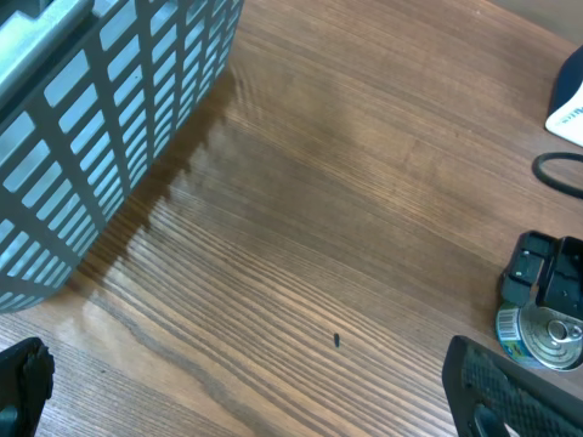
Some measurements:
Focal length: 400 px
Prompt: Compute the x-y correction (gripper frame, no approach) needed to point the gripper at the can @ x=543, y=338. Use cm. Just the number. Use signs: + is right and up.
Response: [27, -18]

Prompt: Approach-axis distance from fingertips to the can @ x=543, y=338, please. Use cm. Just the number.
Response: 20

